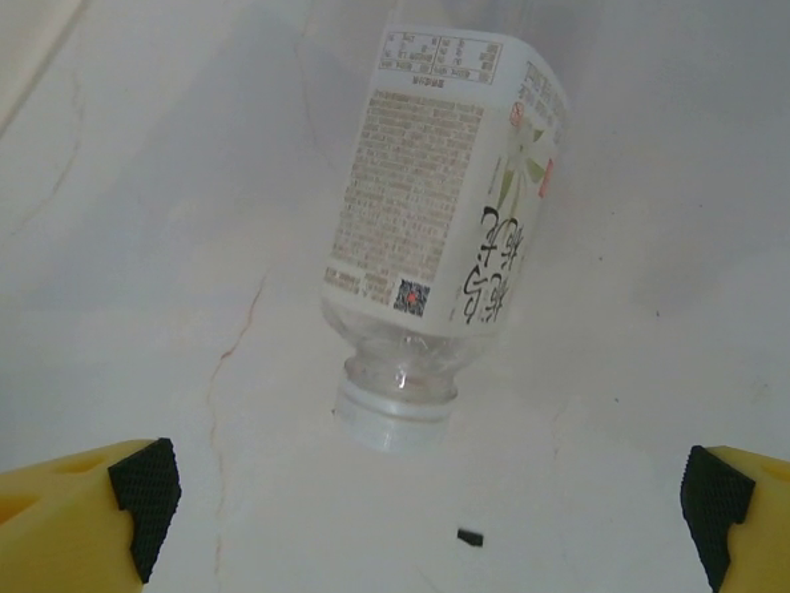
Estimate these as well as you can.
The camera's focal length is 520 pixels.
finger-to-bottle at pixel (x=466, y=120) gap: 87 mm
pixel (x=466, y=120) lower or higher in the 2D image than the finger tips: higher
